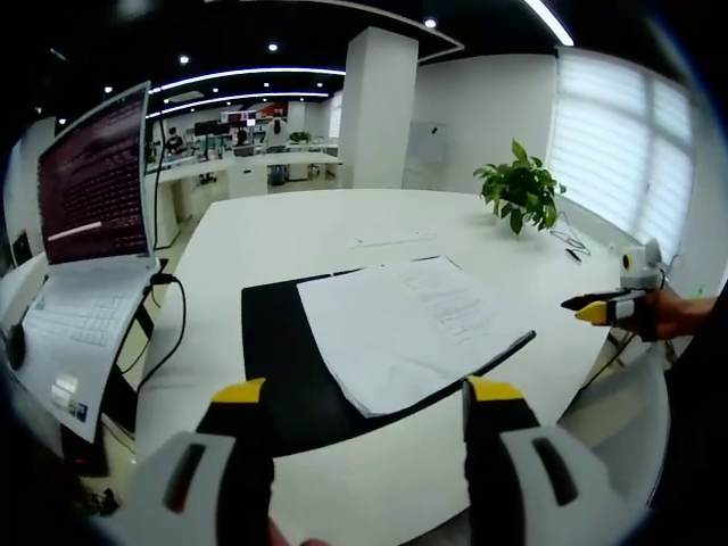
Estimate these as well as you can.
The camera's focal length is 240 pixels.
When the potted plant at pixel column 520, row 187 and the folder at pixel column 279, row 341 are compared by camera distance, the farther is the potted plant.
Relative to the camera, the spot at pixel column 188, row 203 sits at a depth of 2628 mm.
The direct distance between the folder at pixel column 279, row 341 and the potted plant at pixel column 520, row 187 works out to 977 mm.
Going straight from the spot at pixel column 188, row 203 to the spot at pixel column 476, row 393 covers 3780 mm.
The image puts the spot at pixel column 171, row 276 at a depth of 234 mm.
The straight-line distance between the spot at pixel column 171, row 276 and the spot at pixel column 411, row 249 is 547 mm.
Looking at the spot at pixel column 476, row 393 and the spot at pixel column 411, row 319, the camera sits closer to the spot at pixel column 476, row 393.
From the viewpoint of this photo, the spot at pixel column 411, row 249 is 630 mm away.
